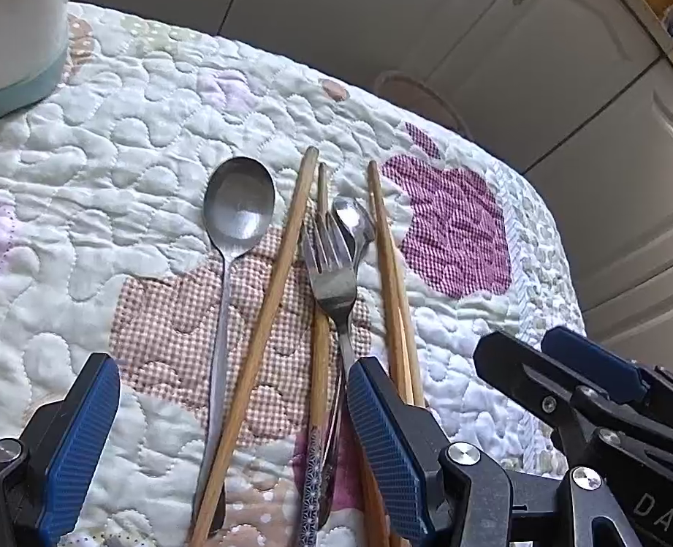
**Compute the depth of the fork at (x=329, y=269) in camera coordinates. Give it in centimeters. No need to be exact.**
Estimated at 24 cm.

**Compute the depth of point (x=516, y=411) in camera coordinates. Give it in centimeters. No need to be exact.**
Estimated at 29 cm.

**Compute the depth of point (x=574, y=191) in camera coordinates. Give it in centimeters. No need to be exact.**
Estimated at 108 cm.

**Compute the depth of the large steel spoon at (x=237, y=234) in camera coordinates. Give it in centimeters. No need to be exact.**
Estimated at 22 cm.

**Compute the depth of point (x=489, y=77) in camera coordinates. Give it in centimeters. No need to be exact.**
Estimated at 94 cm.

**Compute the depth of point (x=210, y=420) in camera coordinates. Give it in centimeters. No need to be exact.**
Estimated at 18 cm.

